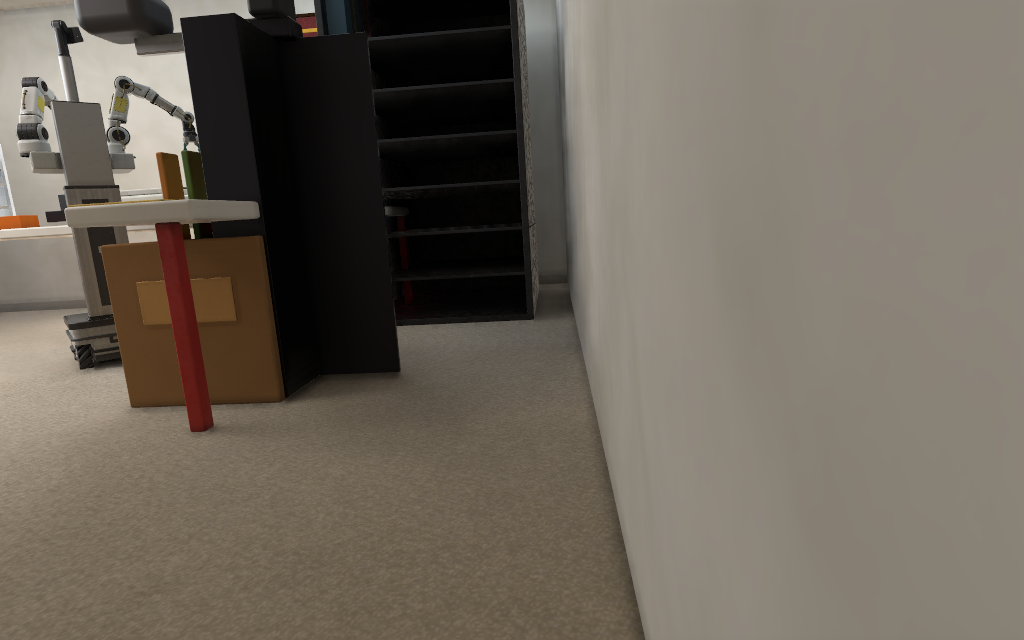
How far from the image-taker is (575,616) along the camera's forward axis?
910 mm

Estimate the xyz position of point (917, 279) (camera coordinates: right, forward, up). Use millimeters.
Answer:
(123, 172, 12)

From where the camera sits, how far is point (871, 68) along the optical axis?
0.192 m

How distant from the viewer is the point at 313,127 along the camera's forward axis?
225.6 centimetres

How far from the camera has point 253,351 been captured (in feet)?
6.855

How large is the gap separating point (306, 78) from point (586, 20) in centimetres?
127.8

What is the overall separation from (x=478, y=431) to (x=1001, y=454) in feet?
5.323

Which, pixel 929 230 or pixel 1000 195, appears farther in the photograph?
pixel 929 230

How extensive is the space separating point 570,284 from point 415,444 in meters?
2.691

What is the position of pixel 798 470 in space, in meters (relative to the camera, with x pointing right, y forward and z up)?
(0.135, 0.267, -0.071)

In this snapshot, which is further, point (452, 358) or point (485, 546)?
point (452, 358)

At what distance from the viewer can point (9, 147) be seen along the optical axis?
529.1 cm

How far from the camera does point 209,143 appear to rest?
199.3 centimetres

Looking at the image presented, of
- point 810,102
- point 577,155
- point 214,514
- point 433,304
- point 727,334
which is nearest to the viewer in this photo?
point 810,102

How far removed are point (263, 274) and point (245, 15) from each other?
4064 millimetres

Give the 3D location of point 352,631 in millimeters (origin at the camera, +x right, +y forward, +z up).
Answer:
(-255, 908, -498)

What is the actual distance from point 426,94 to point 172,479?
263.6 cm

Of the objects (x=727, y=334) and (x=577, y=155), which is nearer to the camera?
(x=727, y=334)

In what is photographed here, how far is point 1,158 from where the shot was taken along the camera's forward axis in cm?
394.6

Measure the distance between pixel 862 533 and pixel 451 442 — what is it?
4.906 feet

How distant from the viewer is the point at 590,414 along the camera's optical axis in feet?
5.924

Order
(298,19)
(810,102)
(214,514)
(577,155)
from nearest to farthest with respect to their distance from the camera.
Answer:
1. (810,102)
2. (214,514)
3. (577,155)
4. (298,19)

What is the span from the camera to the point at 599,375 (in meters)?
1.573
